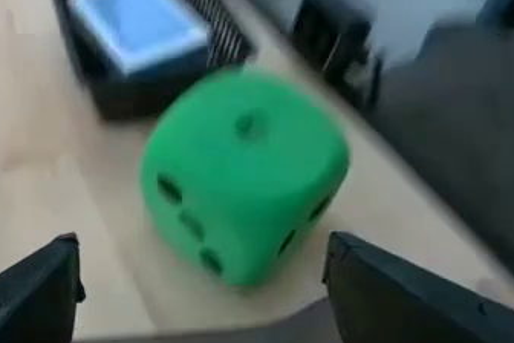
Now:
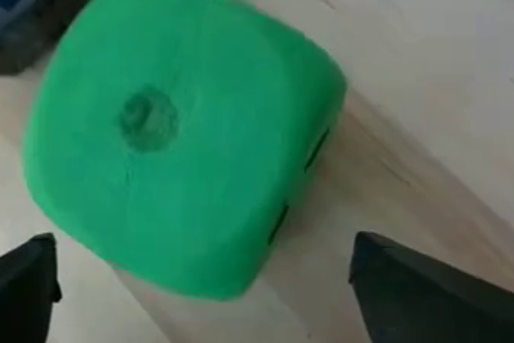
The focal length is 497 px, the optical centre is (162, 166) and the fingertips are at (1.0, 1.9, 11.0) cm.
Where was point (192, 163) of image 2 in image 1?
[270, 154]
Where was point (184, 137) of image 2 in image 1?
[269, 142]
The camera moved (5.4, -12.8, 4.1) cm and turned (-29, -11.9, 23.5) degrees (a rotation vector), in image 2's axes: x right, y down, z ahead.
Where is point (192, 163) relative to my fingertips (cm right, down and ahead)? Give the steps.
Match in image 1: (270, 154)
Lens distortion: small
Corrected for the turn = (270, 154) rotated by (29, 11.9, -23.5) degrees = (338, -215)
Shift in y = -215 - 163 = -378 px
Pixels from centre = -215 - 166 = -381 px
Depth = (focal length * move down - pixels from centre * move ahead) / shift = (497 * (-12.8) - (-381) * 4.1) / (-378) = (-6361.6 - (-1562.1)) / (-378) = -4799.5 / (-378) = 12.7 cm
Right of the camera = (x - centre x) * depth / focal length = (192 - 162) * 12.7 / 497 = 0.8 cm
Down from the camera = (y - centre y) * depth / focal length = (163 - 166) * 12.7 / 497 = -0.1 cm
Offset = (right, down, depth) - fingertips = (0.8, -0.1, 12.7) - (1.0, 1.9, 11.0) = (-0.2, -2.0, 1.7) cm
Would closing now pinch that exact spot? no
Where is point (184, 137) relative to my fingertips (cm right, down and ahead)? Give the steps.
Match in image 1: (269, 142)
Lens distortion: small
Corrected for the turn = (269, 142) rotated by (29, 11.9, -23.5) degrees = (332, -231)
Shift in y = -231 - 137 = -368 px
Pixels from centre = -231 - 166 = -397 px
Depth = (focal length * move down - pixels from centre * move ahead) / shift = (497 * (-12.8) - (-397) * 4.1) / (-368) = (-6361.6 - (-1627.7)) / (-368) = -4733.9 / (-368) = 12.9 cm
Right of the camera = (x - centre x) * depth / focal length = (184 - 162) * 12.9 / 497 = 0.6 cm
Down from the camera = (y - centre y) * depth / focal length = (137 - 166) * 12.9 / 497 = -0.8 cm
Offset = (right, down, depth) - fingertips = (0.6, -0.8, 12.9) - (1.0, 1.9, 11.0) = (-0.4, -2.7, 1.9) cm
Would closing now pinch that exact spot? no
